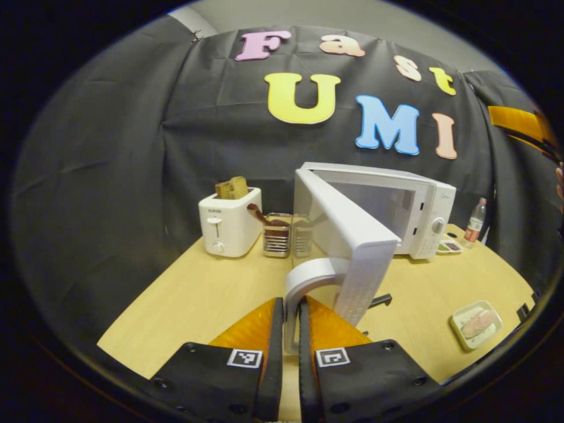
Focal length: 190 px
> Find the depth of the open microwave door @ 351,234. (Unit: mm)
The camera is 106 mm from the open microwave door @ 351,234.
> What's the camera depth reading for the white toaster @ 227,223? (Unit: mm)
Looks like 470 mm.
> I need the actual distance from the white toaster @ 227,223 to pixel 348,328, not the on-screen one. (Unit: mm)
It comes to 426 mm.
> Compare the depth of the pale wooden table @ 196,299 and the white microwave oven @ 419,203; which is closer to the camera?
The pale wooden table.
